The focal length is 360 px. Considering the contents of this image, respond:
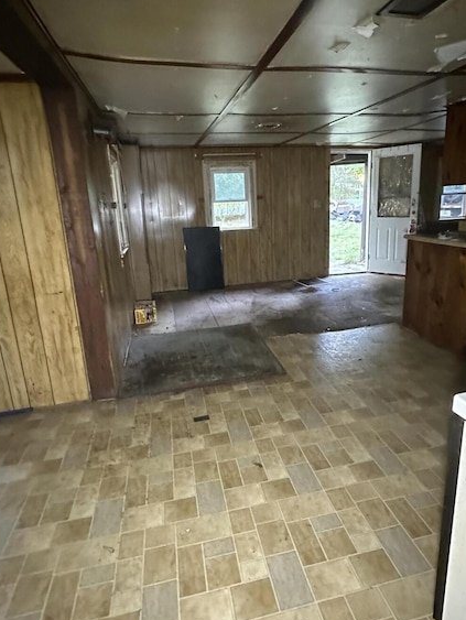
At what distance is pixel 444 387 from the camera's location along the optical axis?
2666 mm

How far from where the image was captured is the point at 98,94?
102 inches

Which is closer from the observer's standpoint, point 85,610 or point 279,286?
point 85,610

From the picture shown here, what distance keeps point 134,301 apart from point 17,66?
3178 millimetres

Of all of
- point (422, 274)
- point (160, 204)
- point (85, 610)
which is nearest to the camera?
point (85, 610)

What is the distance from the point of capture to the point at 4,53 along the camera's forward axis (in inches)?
64.0

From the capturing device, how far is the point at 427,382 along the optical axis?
2.74 metres

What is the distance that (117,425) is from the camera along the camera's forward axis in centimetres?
249

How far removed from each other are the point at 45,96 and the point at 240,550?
8.68ft

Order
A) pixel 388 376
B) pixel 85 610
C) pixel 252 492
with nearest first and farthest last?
pixel 85 610 < pixel 252 492 < pixel 388 376

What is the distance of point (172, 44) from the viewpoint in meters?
1.75

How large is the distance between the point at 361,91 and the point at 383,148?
3.44 m

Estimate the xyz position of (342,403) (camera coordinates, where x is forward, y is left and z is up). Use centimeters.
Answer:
(254, -77, -65)

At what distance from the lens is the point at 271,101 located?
2.92 metres

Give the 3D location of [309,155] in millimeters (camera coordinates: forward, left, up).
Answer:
(5716, -1249, 2519)

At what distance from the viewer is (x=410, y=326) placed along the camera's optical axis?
3.73 m

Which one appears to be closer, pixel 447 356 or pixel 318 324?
pixel 447 356

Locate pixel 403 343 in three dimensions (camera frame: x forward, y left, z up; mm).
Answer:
(3437, -1652, -305)

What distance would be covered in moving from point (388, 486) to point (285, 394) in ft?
3.21

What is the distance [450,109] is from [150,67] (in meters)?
2.85

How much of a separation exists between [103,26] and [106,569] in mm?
2294

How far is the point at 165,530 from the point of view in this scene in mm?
1707

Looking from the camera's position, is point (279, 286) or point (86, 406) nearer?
point (86, 406)
